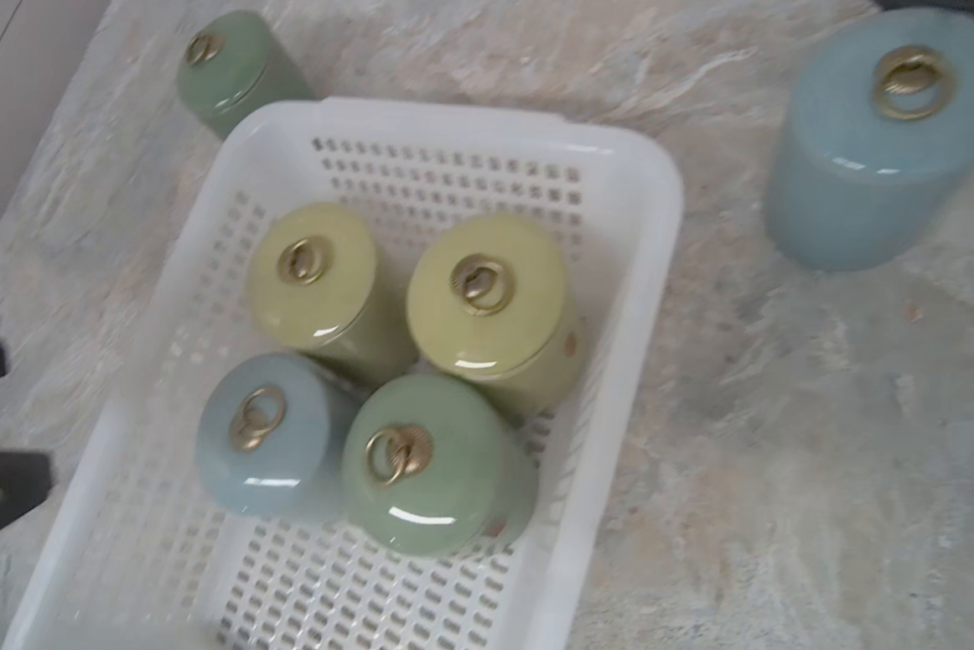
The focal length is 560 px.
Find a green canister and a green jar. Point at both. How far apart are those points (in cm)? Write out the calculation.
Green canister: pixel (437, 472), depth ~ 25.1 cm
Green jar: pixel (326, 290), depth ~ 30.2 cm
Difference in the image plane ~ 10.2 cm
Depth difference = 30.2 - 25.1 = 5.1 cm
Total distance = sqrt(difference in the image plane**2 + depth difference**2) = sqrt(10.2**2 + 5.1**2) = 11.4 cm
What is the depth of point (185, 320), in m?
0.335
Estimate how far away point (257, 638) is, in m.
0.367
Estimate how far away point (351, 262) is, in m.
0.303
